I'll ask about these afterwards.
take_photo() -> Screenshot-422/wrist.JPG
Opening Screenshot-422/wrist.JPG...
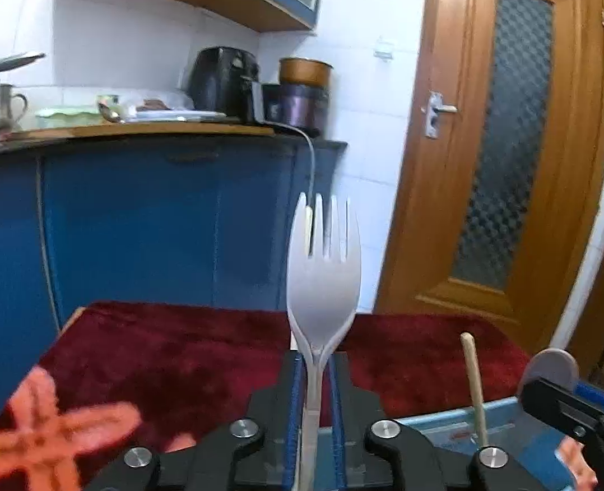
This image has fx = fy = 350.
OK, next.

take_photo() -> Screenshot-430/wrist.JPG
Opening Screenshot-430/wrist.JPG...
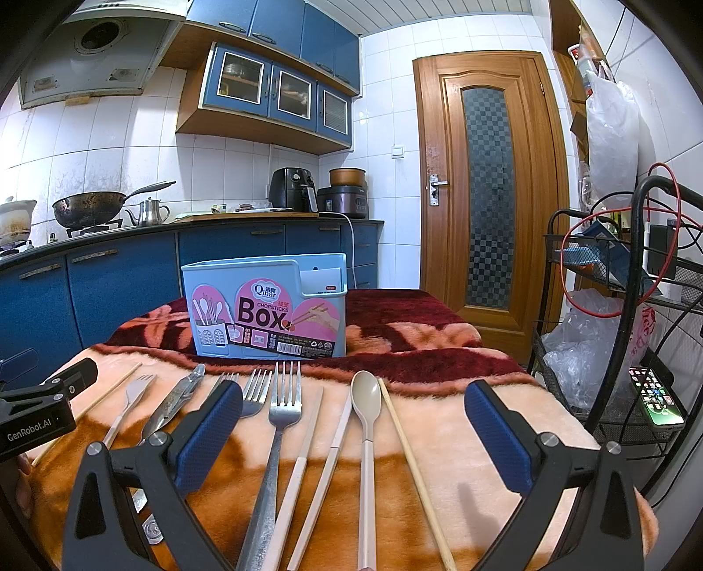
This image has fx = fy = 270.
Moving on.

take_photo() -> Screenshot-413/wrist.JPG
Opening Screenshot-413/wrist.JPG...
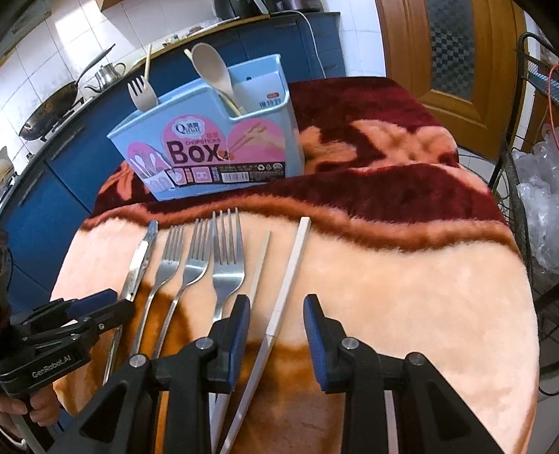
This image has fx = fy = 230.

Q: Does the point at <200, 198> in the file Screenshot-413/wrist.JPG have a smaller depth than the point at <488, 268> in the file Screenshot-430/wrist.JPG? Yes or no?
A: yes
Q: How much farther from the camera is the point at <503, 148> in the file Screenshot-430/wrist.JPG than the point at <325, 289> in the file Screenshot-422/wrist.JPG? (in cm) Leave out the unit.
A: 97.8
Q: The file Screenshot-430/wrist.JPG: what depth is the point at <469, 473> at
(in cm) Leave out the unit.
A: 12.7
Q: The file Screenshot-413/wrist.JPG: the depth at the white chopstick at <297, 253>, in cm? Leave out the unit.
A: 15.5
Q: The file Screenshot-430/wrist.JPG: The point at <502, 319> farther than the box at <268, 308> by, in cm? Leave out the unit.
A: 105.0
